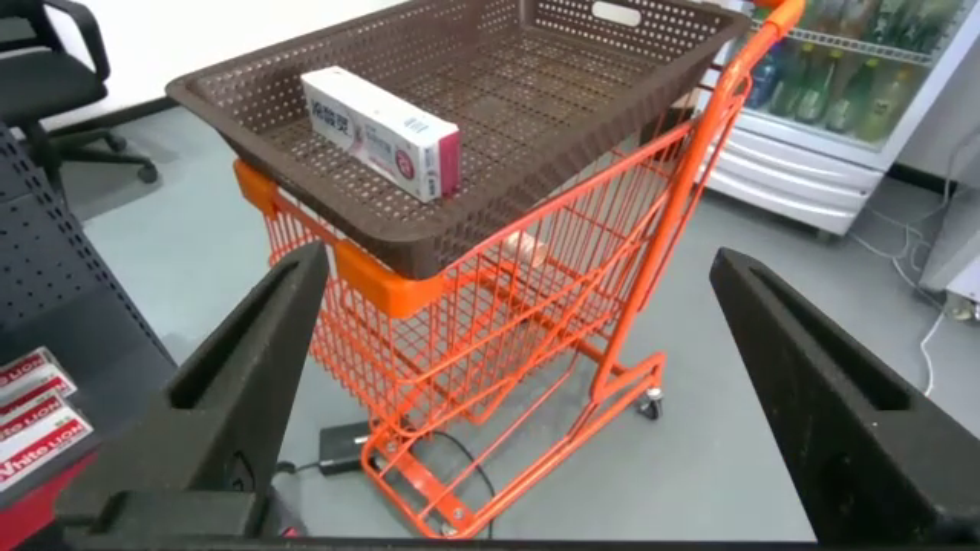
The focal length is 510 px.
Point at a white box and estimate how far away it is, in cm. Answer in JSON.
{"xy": [380, 130], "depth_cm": 40.9}
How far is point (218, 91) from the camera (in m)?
0.464
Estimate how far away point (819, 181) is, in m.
1.488
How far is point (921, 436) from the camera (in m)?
0.073
